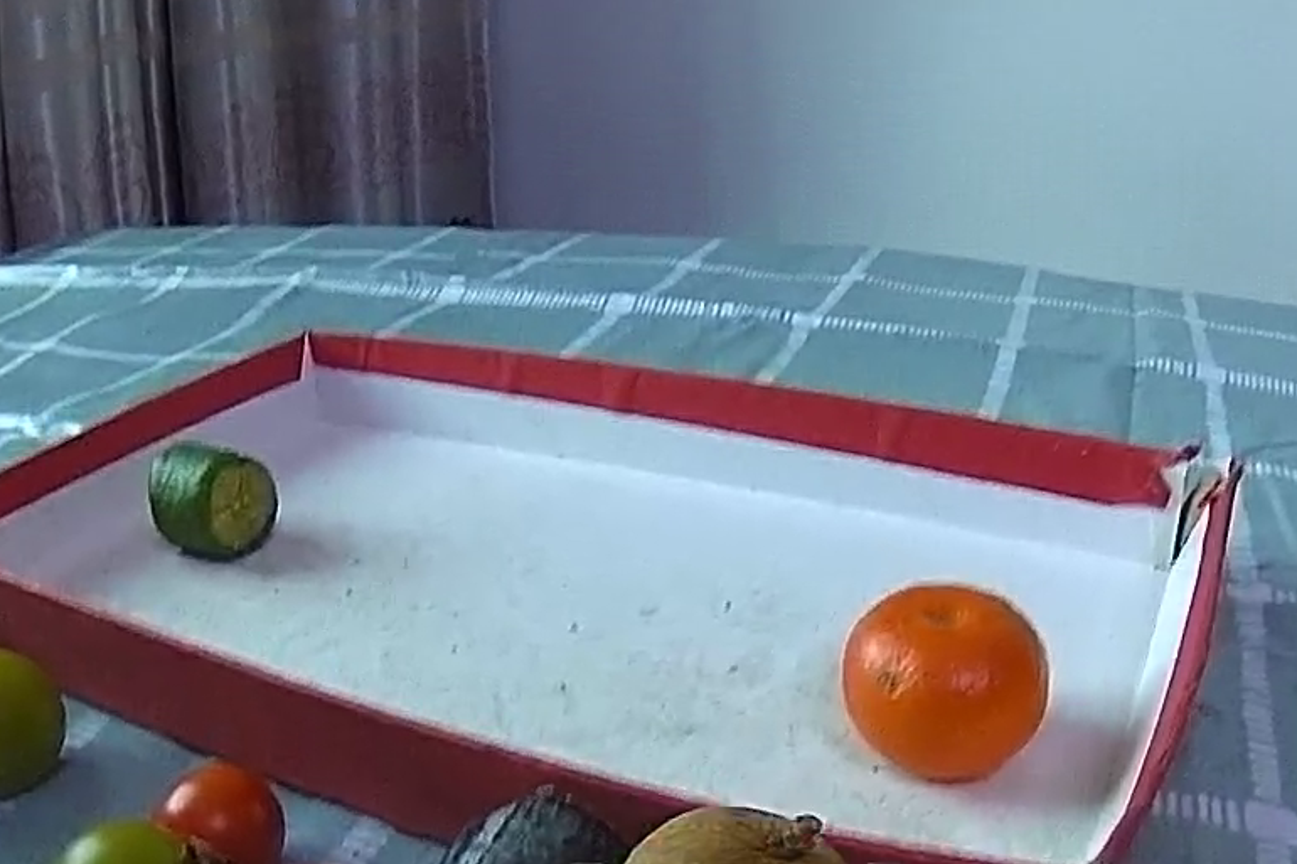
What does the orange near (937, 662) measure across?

Looks like 1.7 inches.

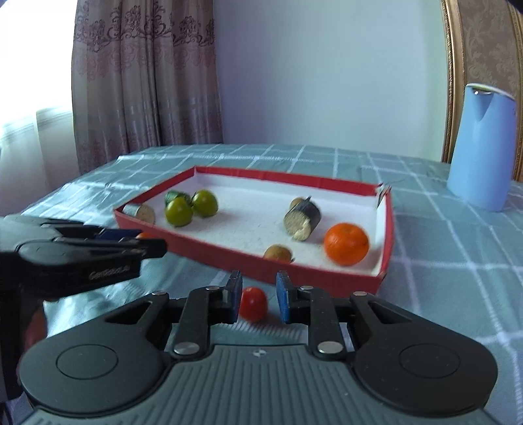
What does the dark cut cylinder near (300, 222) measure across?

Looks like 1.7 inches.

